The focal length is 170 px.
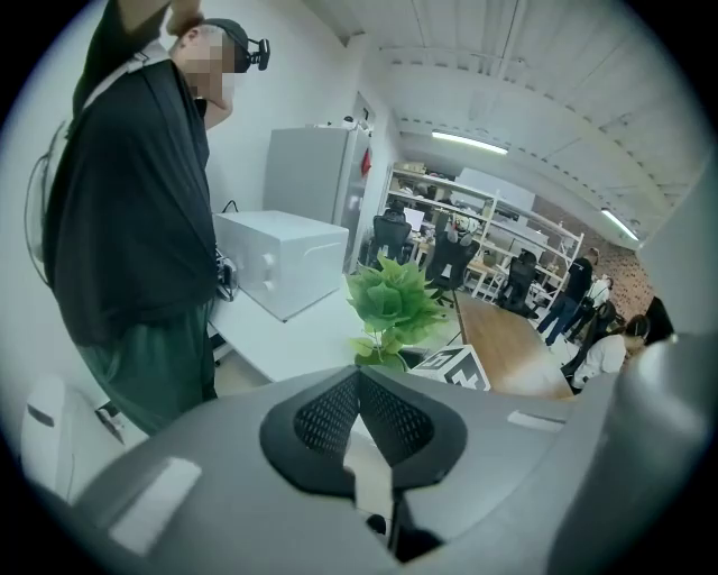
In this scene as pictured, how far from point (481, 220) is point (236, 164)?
3.50 m

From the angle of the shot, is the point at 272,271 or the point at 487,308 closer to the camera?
the point at 272,271

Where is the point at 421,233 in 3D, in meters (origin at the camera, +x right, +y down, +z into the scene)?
(1.175, -0.996, 3.046)

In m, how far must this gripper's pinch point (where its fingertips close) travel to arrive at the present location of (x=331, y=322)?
0.42

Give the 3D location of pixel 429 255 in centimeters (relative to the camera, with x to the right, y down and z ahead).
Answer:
(90.9, -39.0, 210.5)

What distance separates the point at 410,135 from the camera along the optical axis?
109.37 inches

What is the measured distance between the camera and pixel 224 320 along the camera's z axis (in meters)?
0.42

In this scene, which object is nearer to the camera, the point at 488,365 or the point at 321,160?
the point at 488,365

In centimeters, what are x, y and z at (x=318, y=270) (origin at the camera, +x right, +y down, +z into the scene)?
(-13.0, -4.8, 52.1)

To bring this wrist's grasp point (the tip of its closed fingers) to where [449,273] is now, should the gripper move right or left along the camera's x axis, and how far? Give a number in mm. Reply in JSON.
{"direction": "right", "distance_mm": 1093}

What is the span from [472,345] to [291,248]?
0.71m

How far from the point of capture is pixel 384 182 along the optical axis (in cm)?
283.4

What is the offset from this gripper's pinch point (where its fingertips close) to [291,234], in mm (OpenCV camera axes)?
(-181, -184, 294)

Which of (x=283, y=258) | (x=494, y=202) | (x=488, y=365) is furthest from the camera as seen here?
(x=494, y=202)

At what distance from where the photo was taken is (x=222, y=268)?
0.48 meters

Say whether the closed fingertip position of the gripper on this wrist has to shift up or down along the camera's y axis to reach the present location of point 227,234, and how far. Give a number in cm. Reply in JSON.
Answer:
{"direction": "up", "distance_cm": 22.2}

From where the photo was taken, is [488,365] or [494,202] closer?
[488,365]

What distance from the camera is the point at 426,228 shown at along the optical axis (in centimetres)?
297.4

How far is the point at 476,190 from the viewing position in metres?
2.46

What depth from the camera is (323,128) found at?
67.8 centimetres

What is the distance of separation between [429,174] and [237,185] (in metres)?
3.33

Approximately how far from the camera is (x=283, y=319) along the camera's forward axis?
1.554 feet

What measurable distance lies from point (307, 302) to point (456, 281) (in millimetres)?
1986

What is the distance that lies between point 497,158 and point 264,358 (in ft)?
14.88

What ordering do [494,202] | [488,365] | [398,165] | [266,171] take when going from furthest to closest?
[398,165] → [494,202] → [266,171] → [488,365]

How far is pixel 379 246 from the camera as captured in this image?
230.0 centimetres

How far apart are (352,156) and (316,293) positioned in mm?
707
